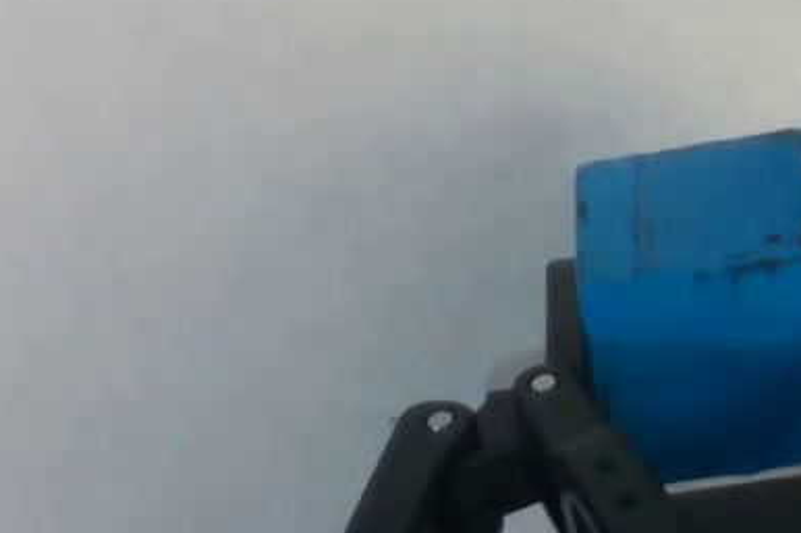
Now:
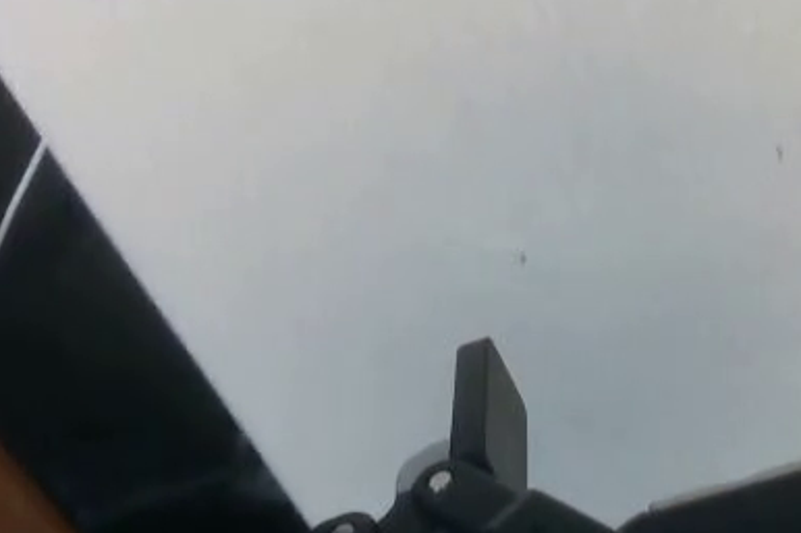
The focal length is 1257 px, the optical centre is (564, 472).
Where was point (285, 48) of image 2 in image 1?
[135, 153]
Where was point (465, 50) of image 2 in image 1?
[369, 186]
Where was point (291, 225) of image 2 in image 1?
[101, 363]
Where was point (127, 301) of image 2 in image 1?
out of view
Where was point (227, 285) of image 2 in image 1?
out of view
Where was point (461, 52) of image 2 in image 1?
[364, 187]
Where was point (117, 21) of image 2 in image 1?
out of view
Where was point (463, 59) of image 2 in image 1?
[365, 195]
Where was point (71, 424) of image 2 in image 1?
out of view
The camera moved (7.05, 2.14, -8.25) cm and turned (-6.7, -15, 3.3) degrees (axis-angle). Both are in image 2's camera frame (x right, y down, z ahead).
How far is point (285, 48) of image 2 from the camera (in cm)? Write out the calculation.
In image 1: (135, 153)
Lens distortion: small
Corrected for the turn = (135, 153) rotated by (6.7, 15, -3.3) degrees = (450, 29)
Shift in x = 450 − 285 = 165 px
Pixels from centre = 450 − 564 = -114 px
Depth = (focal length × move right − pixels from centre × move ahead) / shift = (1257 × 7.05 − (-114) × (-8.25)) / 165 = (8861.85 − 940.5) / 165 = 7921.35 / 165 = 48.0 cm
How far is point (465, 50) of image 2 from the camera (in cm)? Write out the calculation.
In image 1: (369, 186)
Lens distortion: small
Corrected for the turn = (369, 186) rotated by (6.7, 15, -3.3) degrees = (678, 31)
Shift in x = 678 − 465 = 213 px
Pixels from centre = 678 − 564 = 114 px
Depth = (focal length × move right − pixels from centre × move ahead) / shift = (1257 × 7.05 − 114 × (-8.25)) / 213 = (8861.85 − (-940.5)) / 213 = 9802.35 / 213 = 46.0 cm
